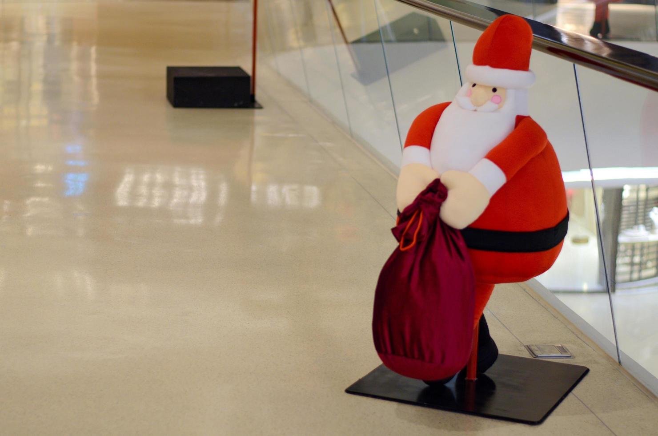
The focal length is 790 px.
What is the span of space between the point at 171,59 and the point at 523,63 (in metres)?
7.61

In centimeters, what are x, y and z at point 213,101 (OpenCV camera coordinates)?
(-97, -97, 660)

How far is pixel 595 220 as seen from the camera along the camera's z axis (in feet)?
8.54

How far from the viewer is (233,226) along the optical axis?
3.68m

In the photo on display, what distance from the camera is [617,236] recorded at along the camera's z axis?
2.44 metres

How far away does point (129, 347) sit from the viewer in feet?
8.06

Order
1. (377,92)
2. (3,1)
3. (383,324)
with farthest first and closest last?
1. (3,1)
2. (377,92)
3. (383,324)

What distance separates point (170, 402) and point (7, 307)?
898 millimetres

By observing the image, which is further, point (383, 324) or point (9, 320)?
point (9, 320)

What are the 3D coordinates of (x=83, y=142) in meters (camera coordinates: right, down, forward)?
(-1.61, -0.50, 5.19)

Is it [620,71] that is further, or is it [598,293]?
[598,293]

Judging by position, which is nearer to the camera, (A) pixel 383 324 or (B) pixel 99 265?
(A) pixel 383 324

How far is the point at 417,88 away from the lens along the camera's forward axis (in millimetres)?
4359

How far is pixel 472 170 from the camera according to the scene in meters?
1.85

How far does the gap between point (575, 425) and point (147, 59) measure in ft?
25.2

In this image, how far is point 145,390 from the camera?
7.25ft

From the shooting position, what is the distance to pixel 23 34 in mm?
10078

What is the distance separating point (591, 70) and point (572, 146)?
335 millimetres

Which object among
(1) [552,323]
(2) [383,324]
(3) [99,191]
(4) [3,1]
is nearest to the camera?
(2) [383,324]

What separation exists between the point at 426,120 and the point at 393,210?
6.58 ft

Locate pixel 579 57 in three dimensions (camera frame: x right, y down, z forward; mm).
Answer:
(696, -445, 2189)

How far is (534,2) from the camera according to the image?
11.6 metres

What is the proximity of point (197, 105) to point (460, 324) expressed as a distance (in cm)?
502
